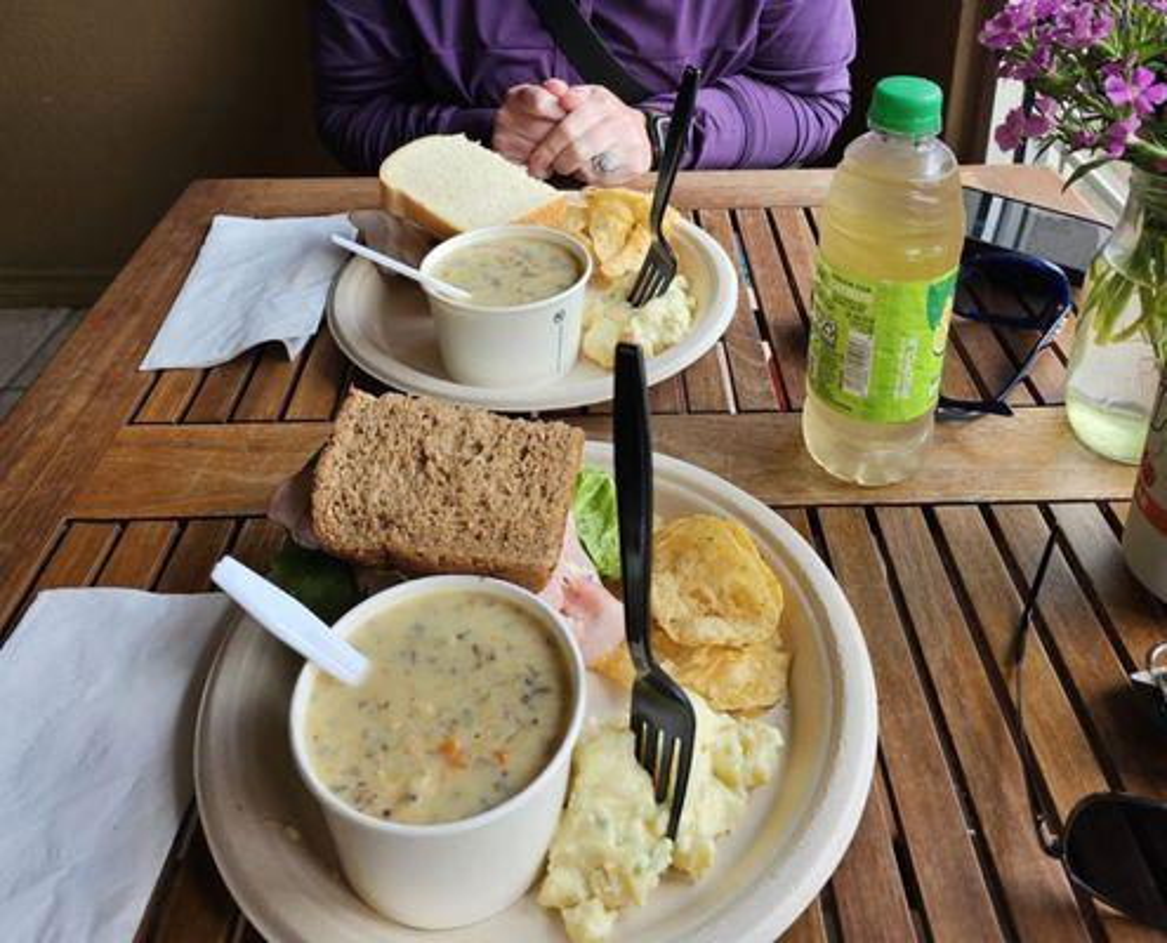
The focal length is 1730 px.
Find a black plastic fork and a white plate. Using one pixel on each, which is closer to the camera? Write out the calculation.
Black plastic fork: pixel (637, 543), depth ≈ 60.5 cm
White plate: pixel (413, 343), depth ≈ 89.5 cm
Comparison: 60.5 < 89.5
Closer: black plastic fork
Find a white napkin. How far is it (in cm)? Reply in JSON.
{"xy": [251, 291], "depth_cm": 93.2}
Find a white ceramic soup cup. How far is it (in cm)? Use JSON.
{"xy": [465, 845], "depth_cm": 57.6}
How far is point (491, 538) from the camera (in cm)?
69.3
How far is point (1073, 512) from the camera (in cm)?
76.6
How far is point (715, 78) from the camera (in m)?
1.223
